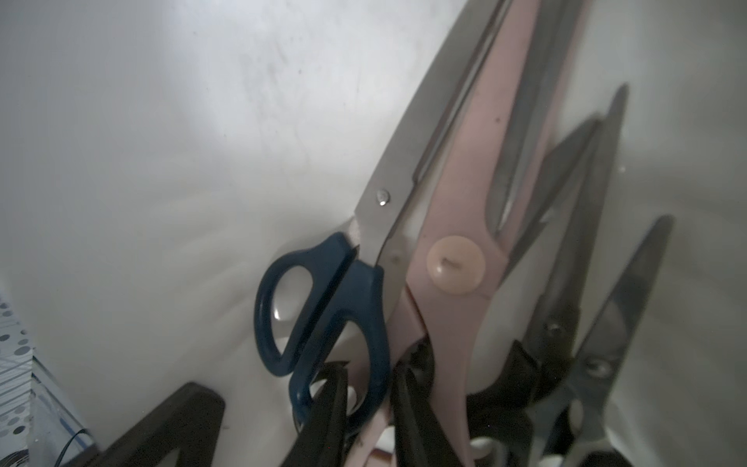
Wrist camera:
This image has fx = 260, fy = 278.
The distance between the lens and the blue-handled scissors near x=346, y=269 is 4 inches.
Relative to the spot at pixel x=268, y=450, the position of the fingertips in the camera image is higher.
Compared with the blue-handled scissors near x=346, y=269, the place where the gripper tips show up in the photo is lower.
